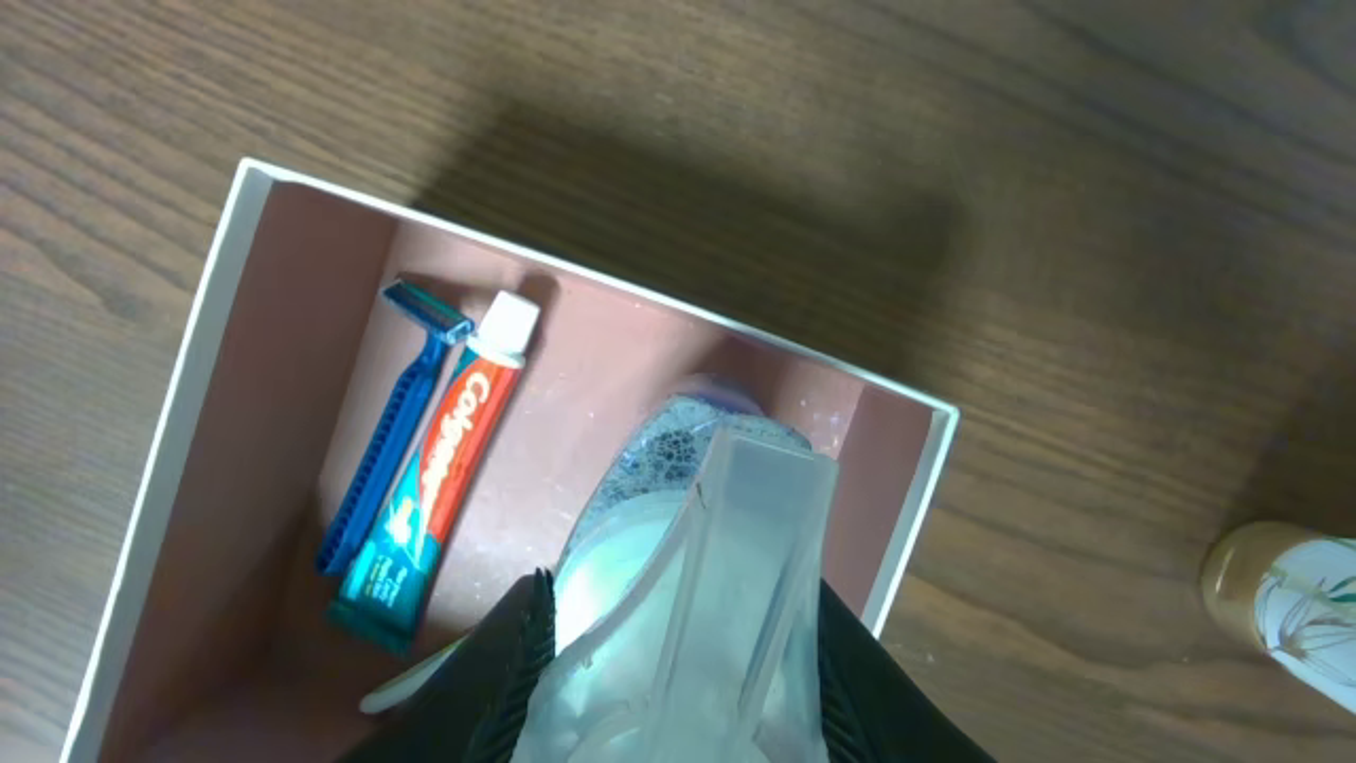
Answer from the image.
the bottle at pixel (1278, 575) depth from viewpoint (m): 0.226
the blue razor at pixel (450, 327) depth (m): 0.237
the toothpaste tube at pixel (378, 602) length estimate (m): 0.142
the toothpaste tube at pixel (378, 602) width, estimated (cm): 2.5
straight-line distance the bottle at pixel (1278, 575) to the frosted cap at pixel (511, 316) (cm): 27.2
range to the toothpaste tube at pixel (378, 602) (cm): 25.7
